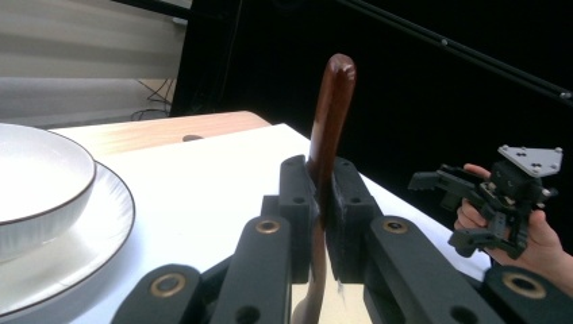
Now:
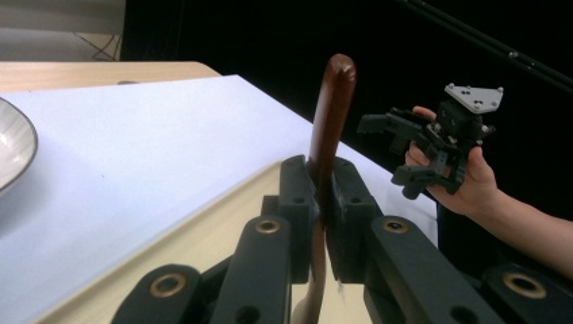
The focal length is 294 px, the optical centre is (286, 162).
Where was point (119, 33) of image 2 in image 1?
[173, 76]
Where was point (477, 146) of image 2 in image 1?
[539, 210]
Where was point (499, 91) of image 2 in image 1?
[557, 151]
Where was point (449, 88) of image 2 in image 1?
[503, 149]
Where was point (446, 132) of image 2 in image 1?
[502, 192]
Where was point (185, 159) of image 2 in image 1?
[245, 214]
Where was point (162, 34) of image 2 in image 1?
[210, 79]
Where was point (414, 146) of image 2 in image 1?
[467, 203]
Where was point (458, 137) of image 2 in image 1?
[516, 198]
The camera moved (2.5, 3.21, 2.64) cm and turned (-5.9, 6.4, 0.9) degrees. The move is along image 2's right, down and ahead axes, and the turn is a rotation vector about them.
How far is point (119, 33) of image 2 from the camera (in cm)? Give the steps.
Match in image 1: (173, 76)
Lens distortion: small
Without the rotation = (173, 76) rotated by (5.9, -6.4, -0.9) degrees = (126, 39)
Shift in x = 126 − 119 = 7 px, too small to triangulate
Estimated depth ≈ 164.5 cm
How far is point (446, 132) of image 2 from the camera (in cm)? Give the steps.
Match in image 1: (502, 192)
Lens distortion: small
Without the rotation = (502, 192) rotated by (5.9, -6.4, -0.9) degrees = (454, 158)
Shift in y = 158 − 132 = 26 px
Pixels from centre = 158 − 162 = -4 px
Depth = (focal length × move down − pixels from centre × move ahead) ÷ shift = (294 × 3.21 − (-4) × 2.64) ÷ 26 = (943.74 − (-10.56)) ÷ 26 = 954.3 ÷ 26 = 36.7 cm
